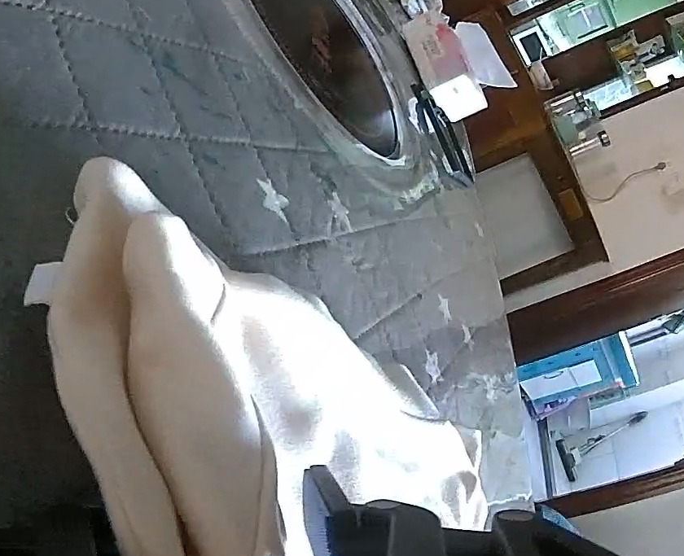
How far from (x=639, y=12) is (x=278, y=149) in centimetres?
422.5

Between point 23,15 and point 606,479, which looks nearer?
point 23,15

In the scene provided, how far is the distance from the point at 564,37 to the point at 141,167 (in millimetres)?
4436

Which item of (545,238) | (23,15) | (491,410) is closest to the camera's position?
(23,15)

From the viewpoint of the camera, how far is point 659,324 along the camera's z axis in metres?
3.510

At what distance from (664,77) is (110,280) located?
3.451m

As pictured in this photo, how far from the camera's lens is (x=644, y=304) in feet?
7.359

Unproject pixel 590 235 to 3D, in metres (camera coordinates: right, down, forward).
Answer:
(0.957, -0.174, 2.187)

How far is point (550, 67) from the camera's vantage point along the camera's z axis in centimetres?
304.7

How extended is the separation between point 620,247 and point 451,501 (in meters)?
2.269

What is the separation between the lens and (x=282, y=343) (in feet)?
0.629

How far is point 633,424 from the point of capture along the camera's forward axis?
393.3 centimetres

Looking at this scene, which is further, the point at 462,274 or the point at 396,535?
the point at 462,274

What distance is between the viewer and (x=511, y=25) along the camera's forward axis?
3876mm

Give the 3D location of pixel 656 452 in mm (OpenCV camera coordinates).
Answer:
(2248, 1137, 3714)

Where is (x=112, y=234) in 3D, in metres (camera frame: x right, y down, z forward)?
(-0.055, -0.011, 0.139)

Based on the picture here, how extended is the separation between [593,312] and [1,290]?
2419mm

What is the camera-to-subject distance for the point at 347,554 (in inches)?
4.04

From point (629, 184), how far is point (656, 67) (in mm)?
1034

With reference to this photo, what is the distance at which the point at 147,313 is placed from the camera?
12.8 cm

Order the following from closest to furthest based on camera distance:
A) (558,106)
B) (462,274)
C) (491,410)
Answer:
(491,410), (462,274), (558,106)

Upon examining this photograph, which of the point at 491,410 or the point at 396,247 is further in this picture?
the point at 491,410

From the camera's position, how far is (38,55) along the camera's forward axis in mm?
184
